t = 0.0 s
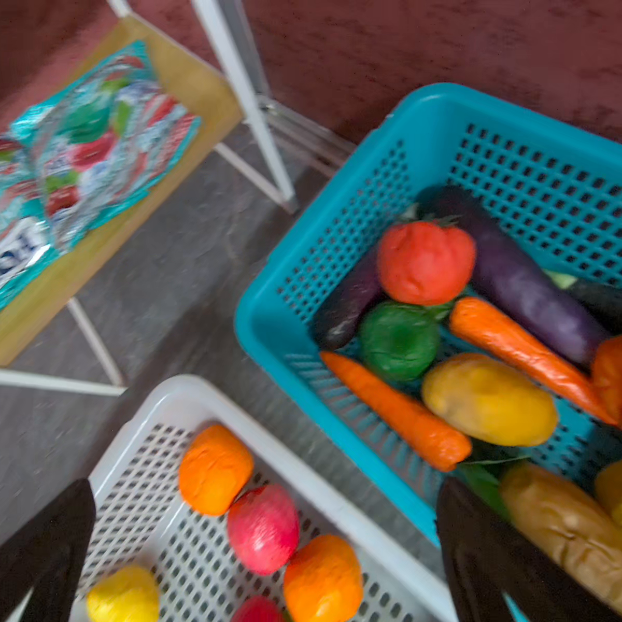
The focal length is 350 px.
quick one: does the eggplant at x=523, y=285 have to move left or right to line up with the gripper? Left.
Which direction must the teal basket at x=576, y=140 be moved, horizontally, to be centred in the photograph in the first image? Left.
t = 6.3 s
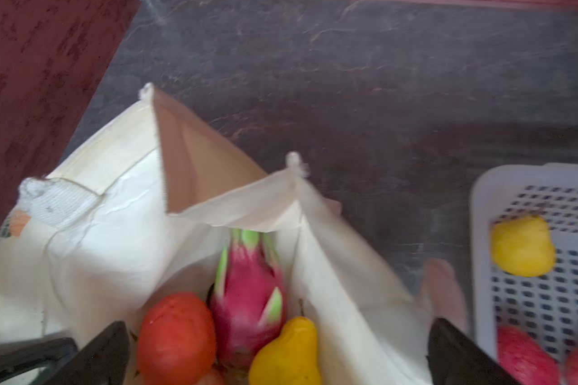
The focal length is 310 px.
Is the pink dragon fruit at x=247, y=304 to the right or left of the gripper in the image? Left.
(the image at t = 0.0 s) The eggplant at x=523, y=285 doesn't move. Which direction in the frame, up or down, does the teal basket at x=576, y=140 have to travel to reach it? Down.
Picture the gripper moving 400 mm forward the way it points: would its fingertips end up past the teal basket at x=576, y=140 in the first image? Yep.
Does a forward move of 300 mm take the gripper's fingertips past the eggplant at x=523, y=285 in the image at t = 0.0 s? Yep.
